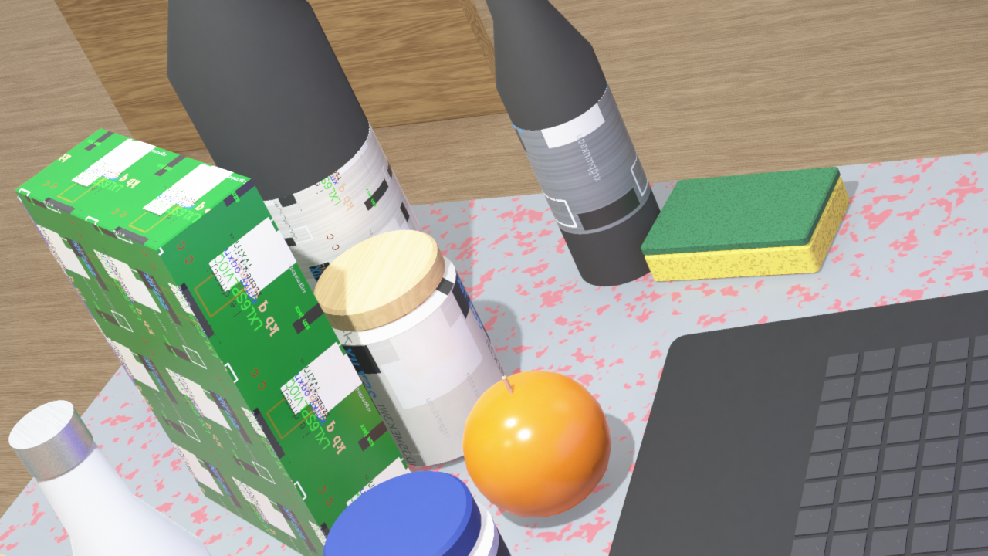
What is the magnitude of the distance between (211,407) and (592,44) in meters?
2.13

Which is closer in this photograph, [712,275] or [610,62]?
[712,275]

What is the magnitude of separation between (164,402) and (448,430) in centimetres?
16.0

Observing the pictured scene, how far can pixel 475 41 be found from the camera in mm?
2921

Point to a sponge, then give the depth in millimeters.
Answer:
(746, 225), 1103 millimeters

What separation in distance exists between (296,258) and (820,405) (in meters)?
0.31

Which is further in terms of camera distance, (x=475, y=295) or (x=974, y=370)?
(x=475, y=295)

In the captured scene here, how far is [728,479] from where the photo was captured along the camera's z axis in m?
0.95

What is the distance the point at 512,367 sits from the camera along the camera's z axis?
3.699 feet

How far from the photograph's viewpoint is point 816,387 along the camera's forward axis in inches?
38.81

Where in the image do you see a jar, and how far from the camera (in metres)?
(411, 340), 1.025 metres

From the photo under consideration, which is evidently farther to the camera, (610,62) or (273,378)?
(610,62)

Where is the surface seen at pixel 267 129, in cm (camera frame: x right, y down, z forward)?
(-12.2, -8.0, 104.1)

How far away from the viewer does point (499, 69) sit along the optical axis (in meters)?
1.10

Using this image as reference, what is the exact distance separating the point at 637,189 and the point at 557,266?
0.298ft

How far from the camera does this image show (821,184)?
110.7 cm

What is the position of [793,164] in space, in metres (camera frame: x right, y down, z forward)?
(0.396, -0.151, 2.556)

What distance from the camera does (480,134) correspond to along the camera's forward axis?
2.97m

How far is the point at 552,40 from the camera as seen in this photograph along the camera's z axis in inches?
42.49
